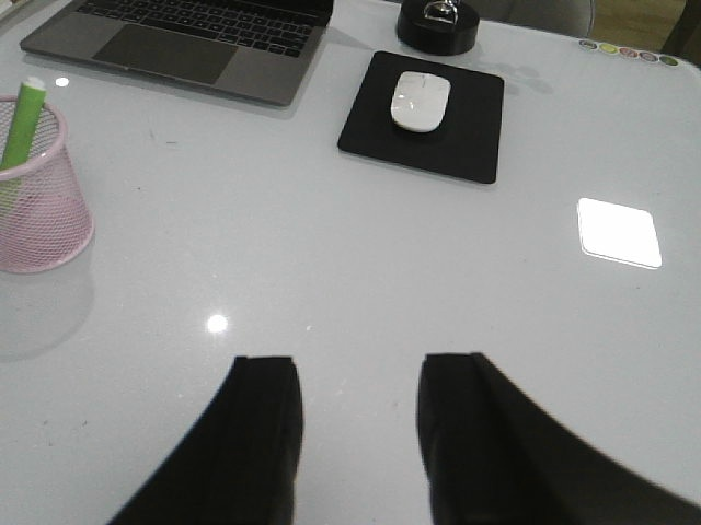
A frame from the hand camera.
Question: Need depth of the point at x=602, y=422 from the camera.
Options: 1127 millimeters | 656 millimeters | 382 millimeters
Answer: 382 millimeters

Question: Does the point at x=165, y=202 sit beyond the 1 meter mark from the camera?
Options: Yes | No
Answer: No

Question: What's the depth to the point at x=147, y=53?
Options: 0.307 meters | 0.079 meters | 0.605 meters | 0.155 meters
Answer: 0.605 meters

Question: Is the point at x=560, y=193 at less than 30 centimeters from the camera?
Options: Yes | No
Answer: No

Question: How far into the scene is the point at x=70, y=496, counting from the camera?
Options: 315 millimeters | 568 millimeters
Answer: 315 millimeters

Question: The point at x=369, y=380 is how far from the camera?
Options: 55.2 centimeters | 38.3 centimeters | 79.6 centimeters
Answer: 38.3 centimeters

